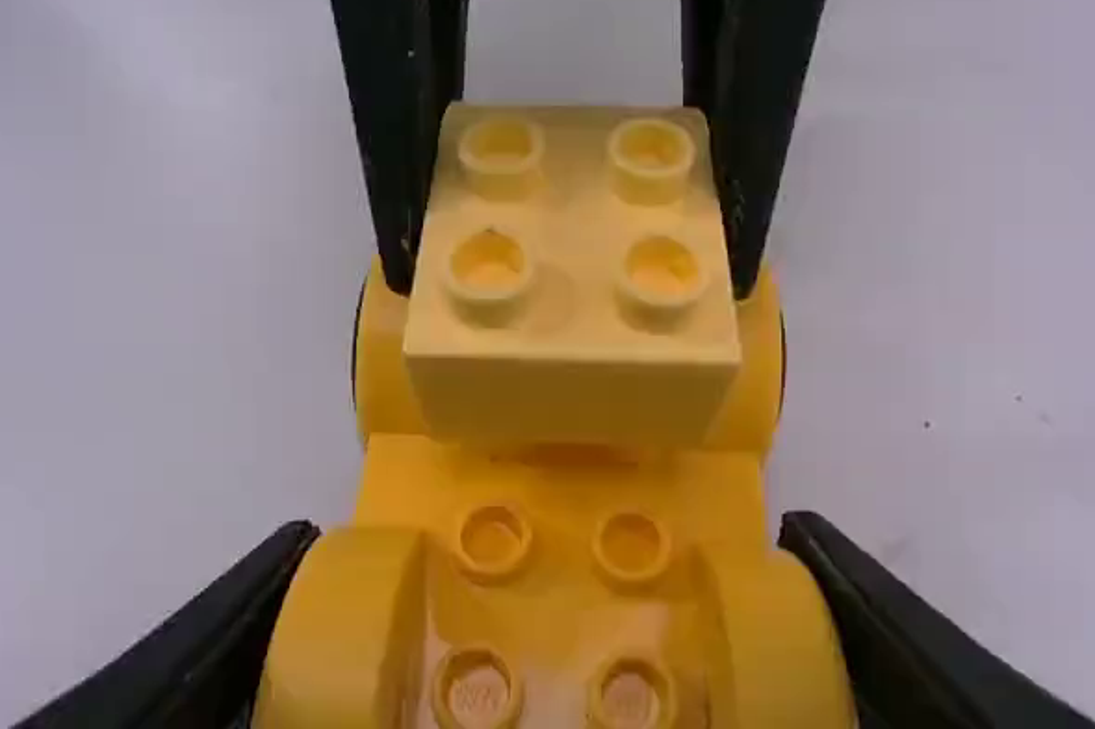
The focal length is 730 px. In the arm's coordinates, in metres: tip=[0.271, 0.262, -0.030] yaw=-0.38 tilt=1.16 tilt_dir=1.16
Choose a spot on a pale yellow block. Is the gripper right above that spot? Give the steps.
Pale yellow block: at (574, 268)
Going straight down, the gripper lands at: (556, 559)
Offset right in the picture ≈ -0.001 m
Offset up in the picture ≈ 0.015 m
Picture right, in the arm's axes = (cos(yaw), sin(yaw)) = (cos(-0.38), sin(-0.38)) = (0.929, -0.371)
Picture up, in the arm's axes = (-sin(yaw), cos(yaw)) = (0.371, 0.929)
Move = offset right · picture right + offset up · picture up = -0.001 · (0.929, -0.371) + 0.015 · (0.371, 0.929) = (0.005, 0.014) m
New position = tip + move = (0.271, 0.262) + (0.005, 0.014) = (0.276, 0.276) m
Distance to move = √(0.005² + 0.014²) = 0.015 m
Lined up (within 0.02 m)? 0.015 < 0.02, so yes
